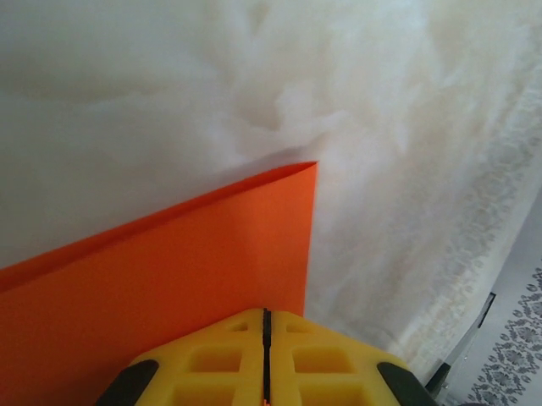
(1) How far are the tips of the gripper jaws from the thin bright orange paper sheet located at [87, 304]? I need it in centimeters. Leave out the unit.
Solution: 5.2
